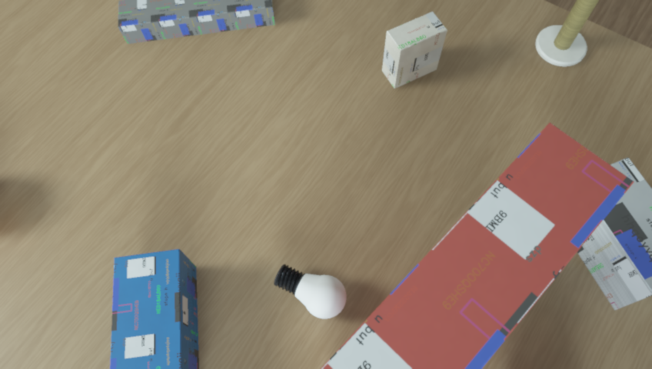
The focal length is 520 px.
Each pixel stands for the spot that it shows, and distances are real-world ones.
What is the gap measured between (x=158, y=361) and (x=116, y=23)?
0.485 metres

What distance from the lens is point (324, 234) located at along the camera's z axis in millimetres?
594

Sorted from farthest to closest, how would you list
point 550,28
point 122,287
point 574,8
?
point 550,28 > point 574,8 > point 122,287

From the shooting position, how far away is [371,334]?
0.872 ft

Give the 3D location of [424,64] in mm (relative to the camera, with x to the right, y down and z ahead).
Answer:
(124, -152, 655)

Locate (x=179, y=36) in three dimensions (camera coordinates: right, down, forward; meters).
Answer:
(-0.201, -0.204, 0.715)

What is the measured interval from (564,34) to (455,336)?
0.533 m

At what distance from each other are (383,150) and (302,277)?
19.3 centimetres

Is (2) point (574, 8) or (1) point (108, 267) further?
(2) point (574, 8)

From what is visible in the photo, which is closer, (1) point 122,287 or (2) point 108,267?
(1) point 122,287

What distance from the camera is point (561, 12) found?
718mm

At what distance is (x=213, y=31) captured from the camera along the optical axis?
2.345ft

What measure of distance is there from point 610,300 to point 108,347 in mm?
533

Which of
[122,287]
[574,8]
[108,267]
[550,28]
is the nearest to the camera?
[122,287]

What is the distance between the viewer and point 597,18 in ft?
5.665

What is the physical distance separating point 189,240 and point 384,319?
376mm

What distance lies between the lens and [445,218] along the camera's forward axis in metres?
0.598

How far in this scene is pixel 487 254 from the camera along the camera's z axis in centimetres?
28.1

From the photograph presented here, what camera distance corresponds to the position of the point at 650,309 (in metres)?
0.550

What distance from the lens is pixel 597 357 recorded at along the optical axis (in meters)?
0.532

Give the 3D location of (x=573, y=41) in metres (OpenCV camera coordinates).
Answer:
(0.328, -0.188, 0.687)

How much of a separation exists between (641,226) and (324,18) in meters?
0.466
